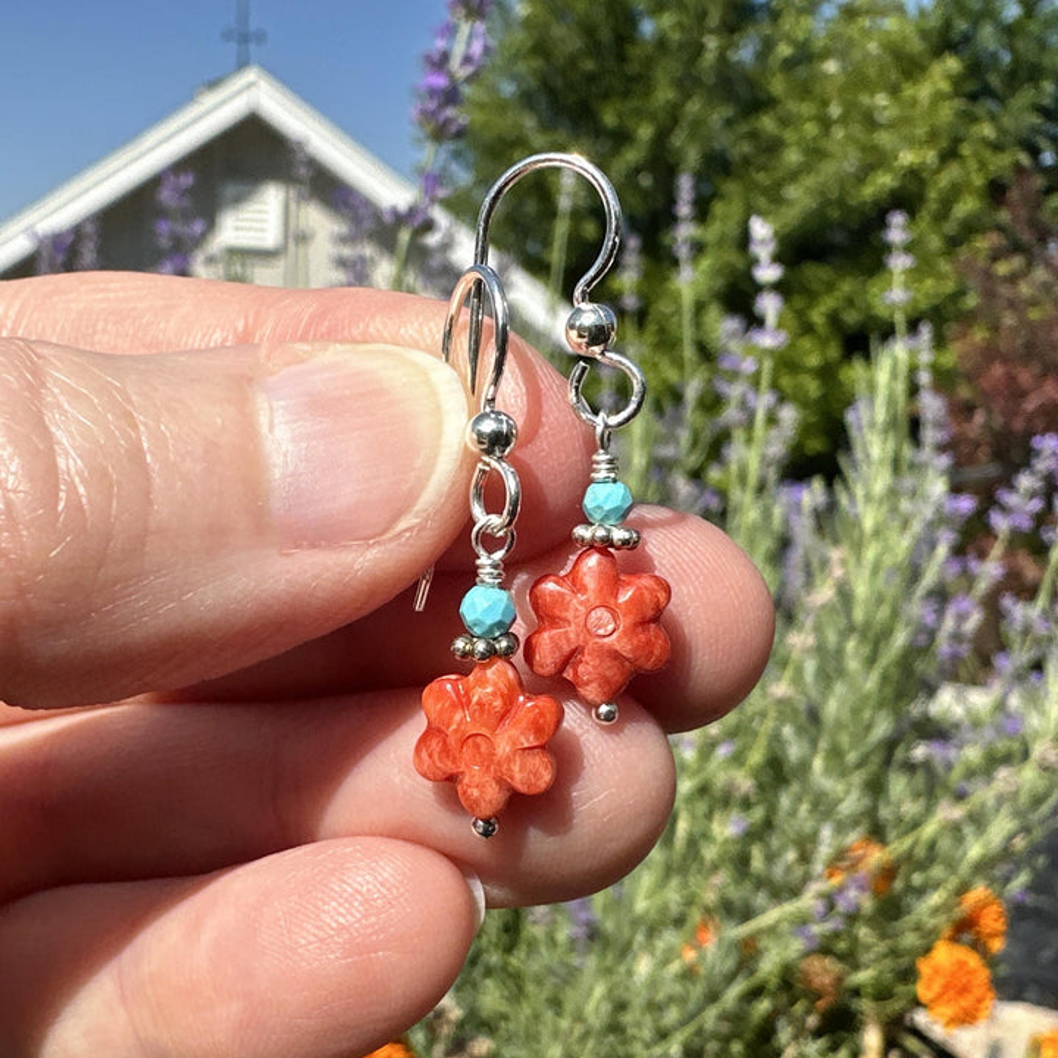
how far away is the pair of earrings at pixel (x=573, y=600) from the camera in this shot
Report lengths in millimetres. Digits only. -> 129
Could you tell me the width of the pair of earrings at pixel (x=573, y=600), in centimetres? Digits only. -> 1.7
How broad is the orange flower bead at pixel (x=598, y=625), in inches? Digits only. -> 0.4
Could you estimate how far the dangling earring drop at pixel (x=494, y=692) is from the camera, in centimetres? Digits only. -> 12.6
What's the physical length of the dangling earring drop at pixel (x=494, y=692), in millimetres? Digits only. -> 40
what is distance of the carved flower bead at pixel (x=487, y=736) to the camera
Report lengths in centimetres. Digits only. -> 12.5
